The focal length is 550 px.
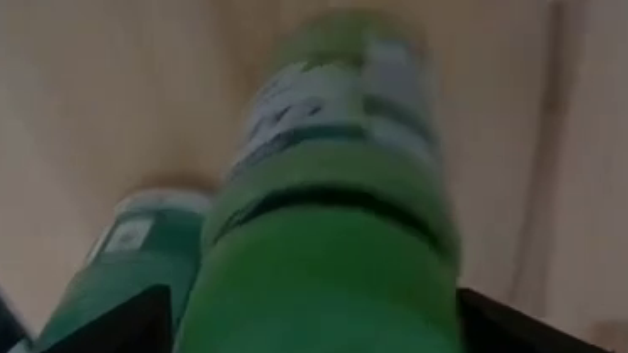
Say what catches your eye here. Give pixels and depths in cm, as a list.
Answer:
- green bottle (328, 250): 7.7 cm

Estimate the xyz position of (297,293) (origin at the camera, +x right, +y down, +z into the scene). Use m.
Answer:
(-0.002, 0.016, 0.073)

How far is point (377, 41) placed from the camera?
13.4 centimetres

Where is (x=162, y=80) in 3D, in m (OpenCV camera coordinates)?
(-0.044, -0.028, 0.157)

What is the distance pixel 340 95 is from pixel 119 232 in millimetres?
80

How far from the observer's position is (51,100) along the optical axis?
163 mm

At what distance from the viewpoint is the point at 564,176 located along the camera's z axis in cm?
21.8

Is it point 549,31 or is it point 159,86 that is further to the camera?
point 549,31

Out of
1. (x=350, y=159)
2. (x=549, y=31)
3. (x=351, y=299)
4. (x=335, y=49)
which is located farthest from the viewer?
(x=549, y=31)

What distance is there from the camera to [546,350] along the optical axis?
0.08m

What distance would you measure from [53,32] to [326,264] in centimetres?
11.9

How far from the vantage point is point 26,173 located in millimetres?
179

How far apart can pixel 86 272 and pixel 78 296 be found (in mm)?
10

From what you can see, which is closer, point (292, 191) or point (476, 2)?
point (292, 191)

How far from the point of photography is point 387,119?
0.11m

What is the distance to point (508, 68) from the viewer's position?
196mm

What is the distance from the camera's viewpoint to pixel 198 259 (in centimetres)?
14.5
